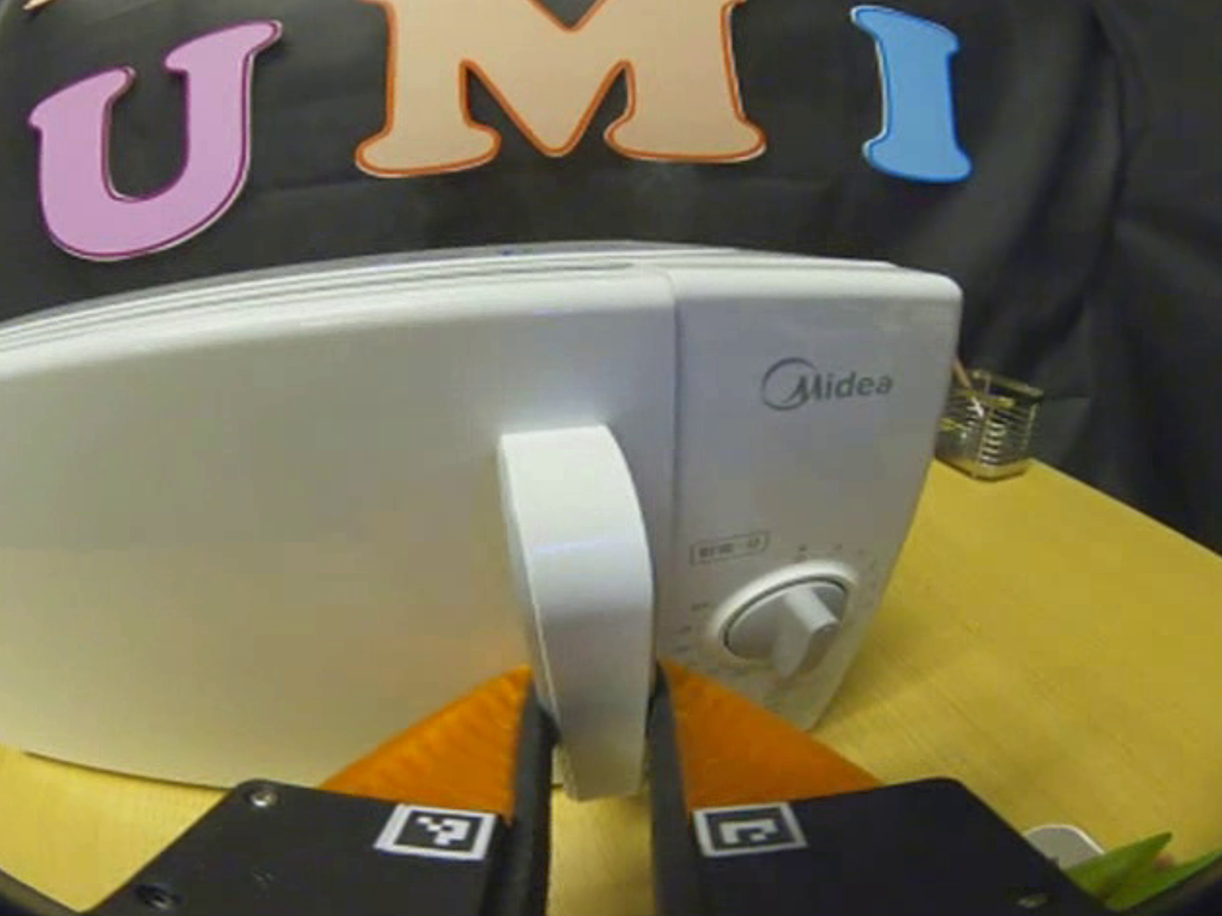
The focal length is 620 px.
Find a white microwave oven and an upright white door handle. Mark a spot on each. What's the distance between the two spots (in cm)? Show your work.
White microwave oven: at (285, 512), depth ≈ 11.8 cm
Upright white door handle: at (578, 587), depth ≈ 10.1 cm
Gap in the image plane ≈ 6.3 cm
Depth gap = 11.8 − 10.1 = 1.7 cm
Straight-line distance = √(gap in the image plane² + depth gap²) = √(6.3² + 1.7²) = 6.5 cm
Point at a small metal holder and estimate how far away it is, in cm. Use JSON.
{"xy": [990, 419], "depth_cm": 48.5}
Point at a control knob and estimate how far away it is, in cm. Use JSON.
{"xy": [785, 626], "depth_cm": 15.7}
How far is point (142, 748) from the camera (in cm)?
15.4
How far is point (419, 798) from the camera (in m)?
0.085
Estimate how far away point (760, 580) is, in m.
0.155
